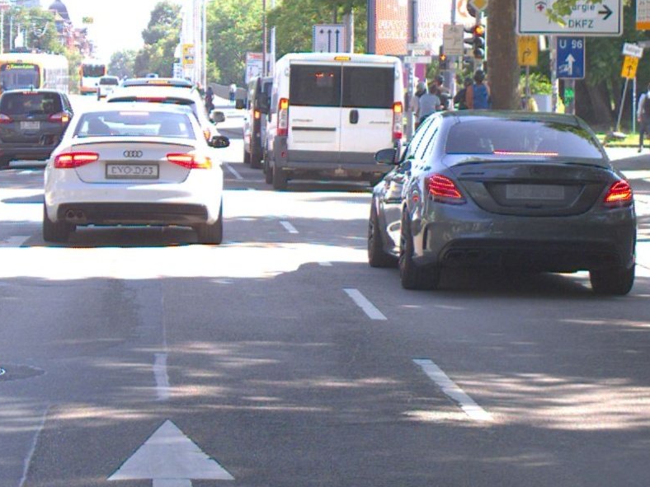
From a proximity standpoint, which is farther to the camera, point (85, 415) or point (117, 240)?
point (117, 240)

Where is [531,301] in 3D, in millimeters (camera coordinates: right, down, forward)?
(1513, 418, 20859)

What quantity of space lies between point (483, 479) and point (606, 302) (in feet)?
32.4

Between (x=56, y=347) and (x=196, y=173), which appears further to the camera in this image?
(x=196, y=173)

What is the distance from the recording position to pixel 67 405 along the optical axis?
43.6 ft

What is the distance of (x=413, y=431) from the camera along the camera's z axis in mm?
12748

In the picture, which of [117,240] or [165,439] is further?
[117,240]

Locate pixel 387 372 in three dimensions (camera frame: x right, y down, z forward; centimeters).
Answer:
(33, 69, 1533)

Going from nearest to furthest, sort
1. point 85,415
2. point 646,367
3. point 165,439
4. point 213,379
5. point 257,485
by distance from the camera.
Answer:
point 257,485 → point 165,439 → point 85,415 → point 213,379 → point 646,367

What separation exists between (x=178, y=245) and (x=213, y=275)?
418 centimetres

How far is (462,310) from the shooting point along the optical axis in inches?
791

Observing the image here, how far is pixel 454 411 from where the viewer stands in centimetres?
1352

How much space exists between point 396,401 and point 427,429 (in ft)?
3.87

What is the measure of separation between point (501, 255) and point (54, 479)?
34.8 feet

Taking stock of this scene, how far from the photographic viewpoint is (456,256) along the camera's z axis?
21.7 m

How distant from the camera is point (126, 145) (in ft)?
89.3

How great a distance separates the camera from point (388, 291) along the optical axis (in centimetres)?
2160

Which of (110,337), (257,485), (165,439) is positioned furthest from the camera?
(110,337)

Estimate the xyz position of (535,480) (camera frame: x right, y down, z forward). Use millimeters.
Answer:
(821, 924, 11174)

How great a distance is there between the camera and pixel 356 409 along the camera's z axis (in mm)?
13499

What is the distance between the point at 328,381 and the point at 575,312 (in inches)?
217

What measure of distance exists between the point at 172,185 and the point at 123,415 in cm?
1426

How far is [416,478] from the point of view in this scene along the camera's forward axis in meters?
11.2
